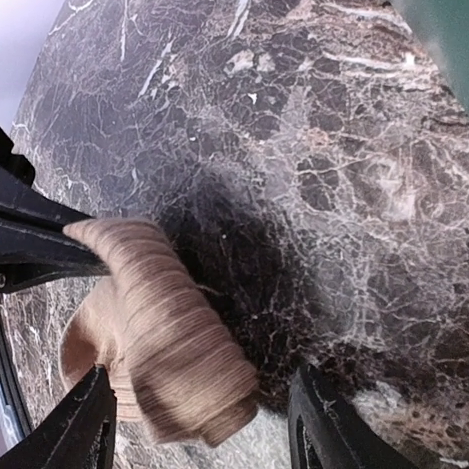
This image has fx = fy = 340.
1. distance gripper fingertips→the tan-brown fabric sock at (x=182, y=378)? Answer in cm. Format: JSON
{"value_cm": 1.1}
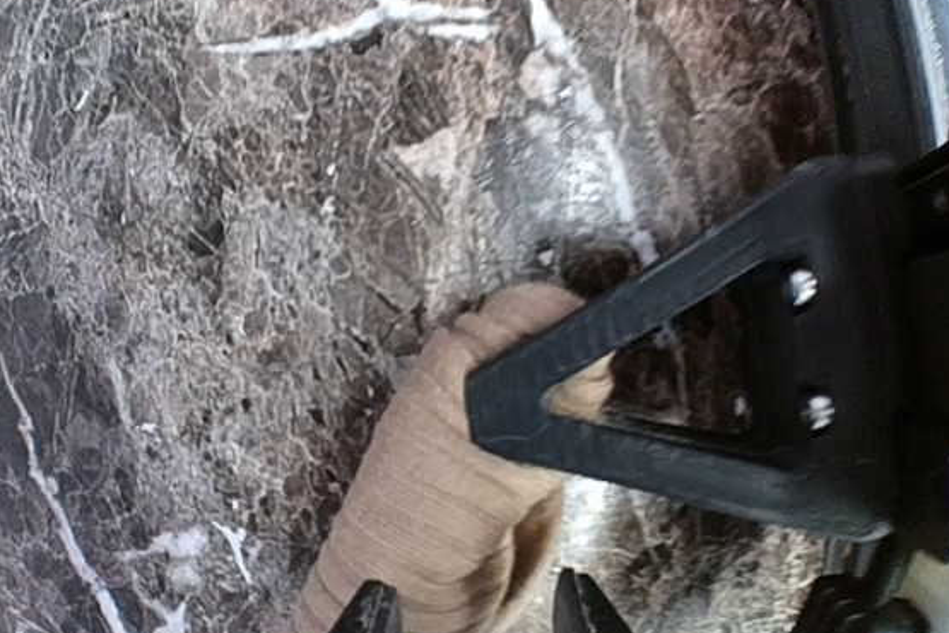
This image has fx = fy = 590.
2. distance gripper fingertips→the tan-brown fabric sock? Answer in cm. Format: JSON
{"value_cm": 2.2}
